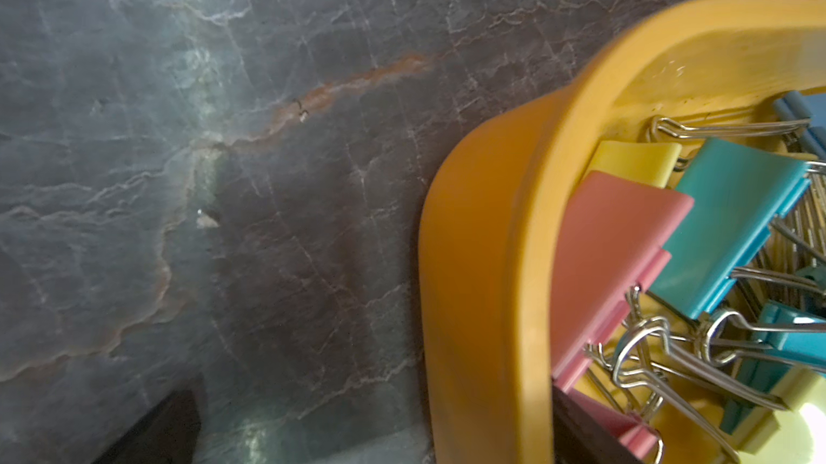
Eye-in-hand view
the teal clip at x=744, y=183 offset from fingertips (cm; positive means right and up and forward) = (11.6, 4.2, 3.9)
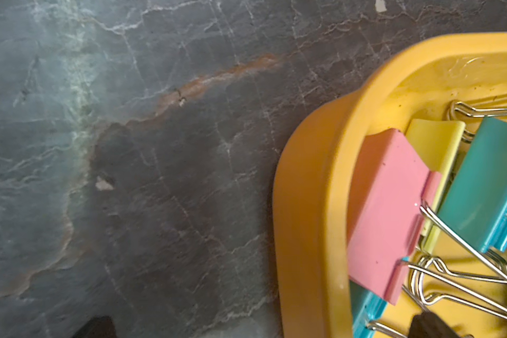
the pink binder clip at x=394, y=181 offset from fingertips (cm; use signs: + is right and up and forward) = (4.9, 1.2, 4.7)
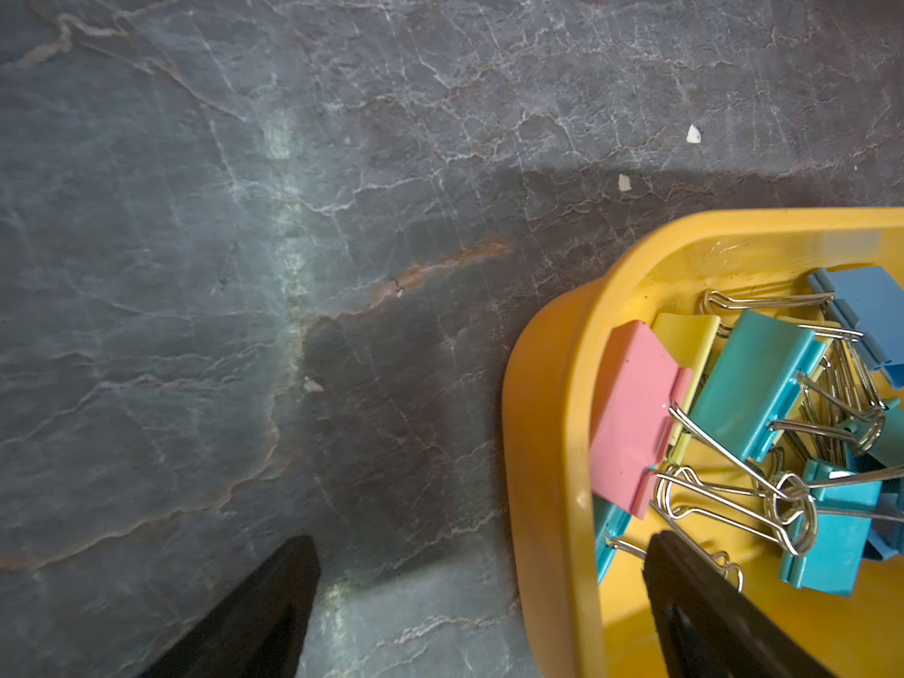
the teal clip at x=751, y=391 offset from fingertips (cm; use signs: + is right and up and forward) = (10.0, 0.7, 5.5)
